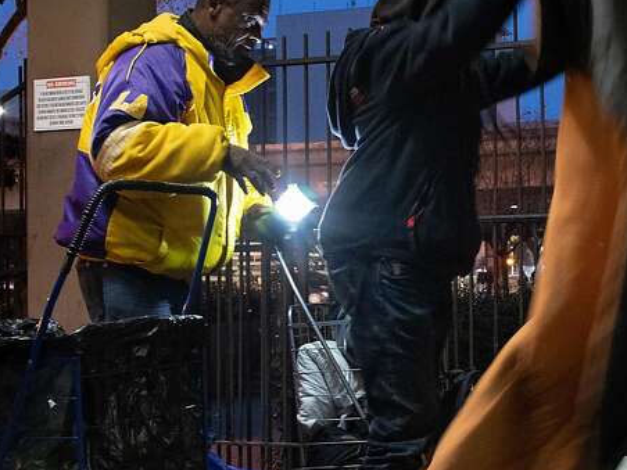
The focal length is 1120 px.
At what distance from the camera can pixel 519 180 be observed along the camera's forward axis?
5800 mm

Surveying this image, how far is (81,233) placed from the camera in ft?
10.4

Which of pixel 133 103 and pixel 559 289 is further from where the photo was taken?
pixel 133 103

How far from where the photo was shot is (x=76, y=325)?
6.45 meters

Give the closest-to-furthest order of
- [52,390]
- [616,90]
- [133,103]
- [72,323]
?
[616,90] → [52,390] → [133,103] → [72,323]

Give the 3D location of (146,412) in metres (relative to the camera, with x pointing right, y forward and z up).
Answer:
(-0.47, 3.37, -0.51)

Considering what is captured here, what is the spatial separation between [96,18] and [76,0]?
6.7 inches

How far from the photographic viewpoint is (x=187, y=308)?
3.63 m

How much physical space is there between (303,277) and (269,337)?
31.6 inches

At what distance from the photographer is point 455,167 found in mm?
3397

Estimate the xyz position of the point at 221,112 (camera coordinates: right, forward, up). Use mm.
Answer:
(-323, 4187, 443)

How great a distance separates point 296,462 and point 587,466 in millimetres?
4178

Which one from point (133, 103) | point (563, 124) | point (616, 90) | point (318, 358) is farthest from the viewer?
point (318, 358)

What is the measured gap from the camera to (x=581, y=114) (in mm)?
2506

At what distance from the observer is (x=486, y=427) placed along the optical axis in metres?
2.41

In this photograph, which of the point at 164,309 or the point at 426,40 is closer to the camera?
the point at 426,40

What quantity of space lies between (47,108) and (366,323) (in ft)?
11.7

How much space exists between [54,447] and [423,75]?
4.59 feet

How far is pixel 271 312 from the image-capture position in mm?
6709

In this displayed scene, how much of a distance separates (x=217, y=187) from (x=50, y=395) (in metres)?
1.14

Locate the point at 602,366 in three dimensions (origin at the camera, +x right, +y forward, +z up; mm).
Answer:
(537, 2034, -247)

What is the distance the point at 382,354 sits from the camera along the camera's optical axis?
3422 mm

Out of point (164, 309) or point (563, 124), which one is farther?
point (164, 309)
